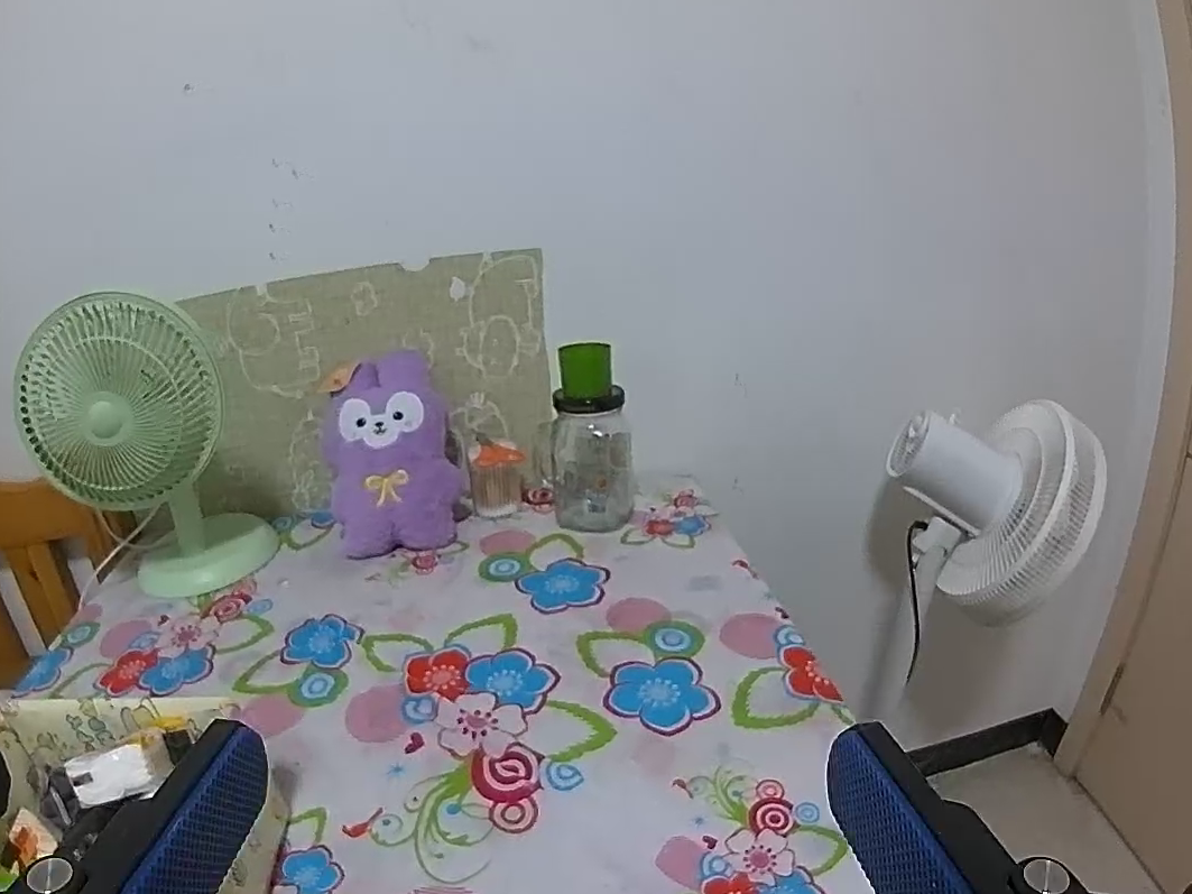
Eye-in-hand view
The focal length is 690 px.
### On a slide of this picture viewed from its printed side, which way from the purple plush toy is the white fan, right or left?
right

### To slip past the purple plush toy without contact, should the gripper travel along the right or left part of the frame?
right

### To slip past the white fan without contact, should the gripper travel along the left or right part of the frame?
left

